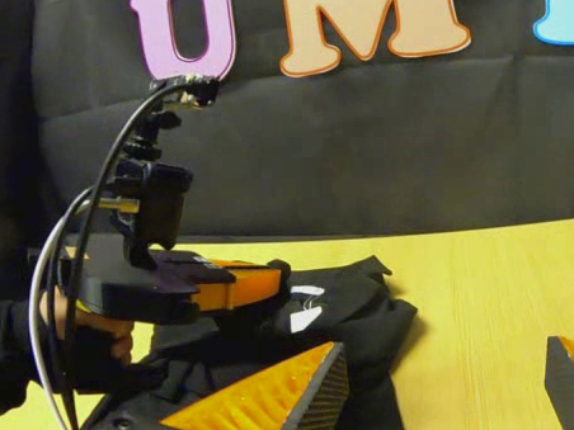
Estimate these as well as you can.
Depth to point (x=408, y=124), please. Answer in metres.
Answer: 0.703 metres.
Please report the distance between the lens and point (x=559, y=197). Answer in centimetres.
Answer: 64.7 centimetres.
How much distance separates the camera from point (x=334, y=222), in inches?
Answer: 32.7 inches.
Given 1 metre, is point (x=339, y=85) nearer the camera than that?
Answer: Yes.
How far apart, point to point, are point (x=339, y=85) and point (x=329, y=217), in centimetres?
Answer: 29.1 centimetres.
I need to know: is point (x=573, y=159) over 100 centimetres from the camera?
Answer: No.
